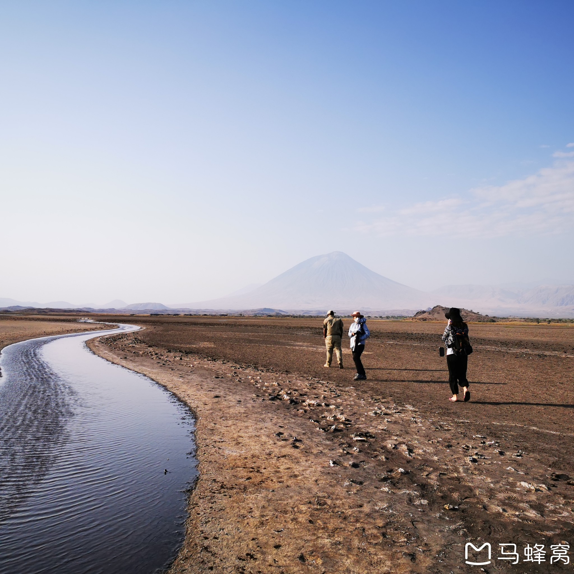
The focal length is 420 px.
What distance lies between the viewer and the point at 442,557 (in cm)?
393

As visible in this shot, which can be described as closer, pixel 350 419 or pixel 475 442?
pixel 475 442

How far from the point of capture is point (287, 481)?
225 inches

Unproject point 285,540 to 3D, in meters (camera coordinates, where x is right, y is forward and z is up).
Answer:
(-0.01, 4.24, -2.54)

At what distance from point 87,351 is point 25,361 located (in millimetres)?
5266

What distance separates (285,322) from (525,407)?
6694 centimetres

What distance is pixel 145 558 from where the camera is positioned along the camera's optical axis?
399 centimetres

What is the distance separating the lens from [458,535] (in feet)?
14.2

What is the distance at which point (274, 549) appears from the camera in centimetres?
407

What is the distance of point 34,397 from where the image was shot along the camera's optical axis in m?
11.2

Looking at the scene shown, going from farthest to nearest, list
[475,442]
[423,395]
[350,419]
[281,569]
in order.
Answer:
[423,395], [350,419], [475,442], [281,569]

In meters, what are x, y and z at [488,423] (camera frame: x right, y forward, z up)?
(4.15, 8.70, -2.81)

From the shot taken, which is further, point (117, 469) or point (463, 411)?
point (463, 411)

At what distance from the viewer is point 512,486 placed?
5.50 metres

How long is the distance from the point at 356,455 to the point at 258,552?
10.1 ft

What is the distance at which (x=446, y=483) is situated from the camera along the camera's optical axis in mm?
5609

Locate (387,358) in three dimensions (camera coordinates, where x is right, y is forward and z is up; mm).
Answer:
(4881, 20531, -3452)

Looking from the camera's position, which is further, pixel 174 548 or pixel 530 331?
pixel 530 331

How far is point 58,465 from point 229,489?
2780 mm

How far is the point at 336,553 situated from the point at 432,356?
18.8m

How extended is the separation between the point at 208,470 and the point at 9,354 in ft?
66.8

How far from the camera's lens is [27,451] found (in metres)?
6.94

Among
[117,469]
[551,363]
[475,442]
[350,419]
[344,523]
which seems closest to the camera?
[344,523]
